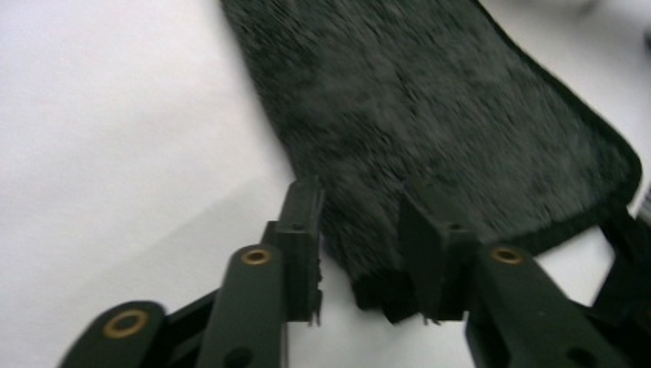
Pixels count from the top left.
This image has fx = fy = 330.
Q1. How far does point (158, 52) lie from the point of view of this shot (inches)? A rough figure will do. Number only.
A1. 6

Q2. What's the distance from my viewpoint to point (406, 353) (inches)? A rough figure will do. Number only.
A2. 5

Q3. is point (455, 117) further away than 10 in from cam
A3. no

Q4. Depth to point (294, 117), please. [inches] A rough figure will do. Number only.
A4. 5

